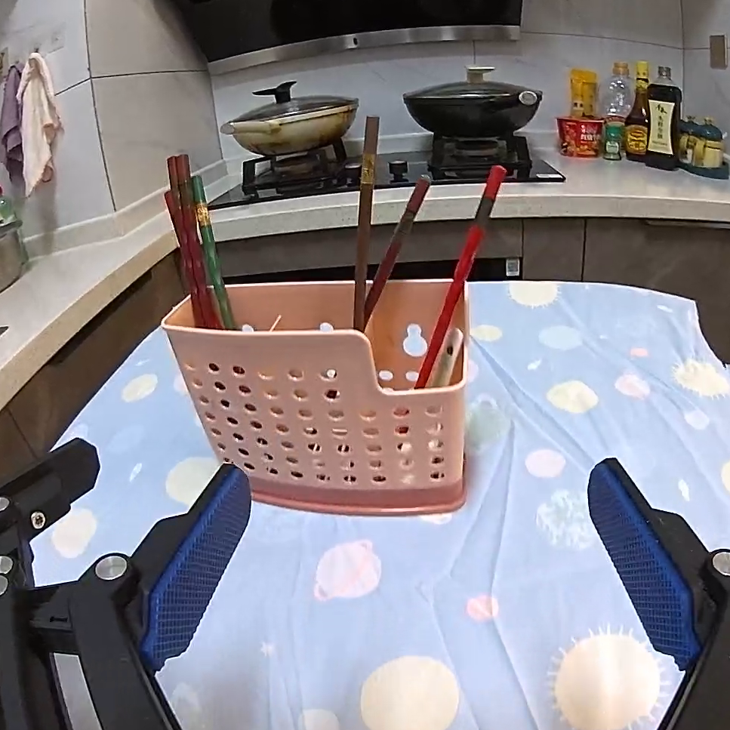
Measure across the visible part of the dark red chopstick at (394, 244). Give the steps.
Actual span ≈ 9.1 cm
Opposite edges: (363, 315), (426, 175)
Apparent span = √((426 − 363)² + (315 − 175)²) = 154 px
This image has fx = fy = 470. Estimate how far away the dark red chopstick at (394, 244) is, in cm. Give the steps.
Depth = focal length × actual span ÷ apparent span = 470 × 9.1 ÷ 154 = 27.8 cm
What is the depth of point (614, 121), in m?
1.094
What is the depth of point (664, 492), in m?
0.298
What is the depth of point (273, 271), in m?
0.870
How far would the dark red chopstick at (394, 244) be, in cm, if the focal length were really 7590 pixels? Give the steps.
Depth = focal length × actual span ÷ apparent span = 7590 × 9.1 ÷ 154 = 448.5 cm
